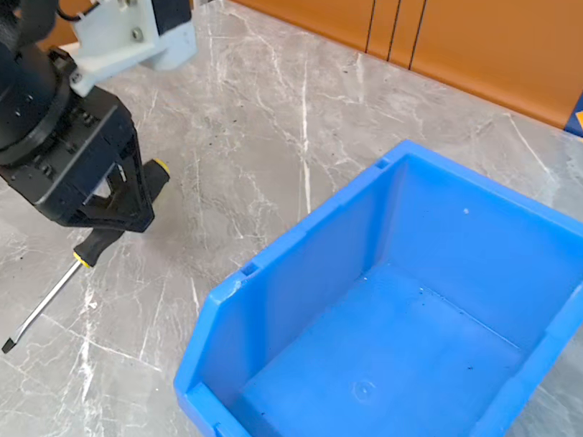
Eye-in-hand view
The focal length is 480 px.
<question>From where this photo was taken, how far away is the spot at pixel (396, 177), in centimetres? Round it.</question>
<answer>around 39 centimetres</answer>
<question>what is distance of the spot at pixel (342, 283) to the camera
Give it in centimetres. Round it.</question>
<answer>around 42 centimetres</answer>
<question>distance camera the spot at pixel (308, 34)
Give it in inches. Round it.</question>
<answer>around 30 inches</answer>
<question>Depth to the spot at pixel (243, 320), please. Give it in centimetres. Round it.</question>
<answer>around 31 centimetres</answer>
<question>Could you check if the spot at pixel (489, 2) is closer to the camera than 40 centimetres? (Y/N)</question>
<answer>N</answer>
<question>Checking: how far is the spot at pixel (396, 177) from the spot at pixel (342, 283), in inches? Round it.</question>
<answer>around 4 inches</answer>
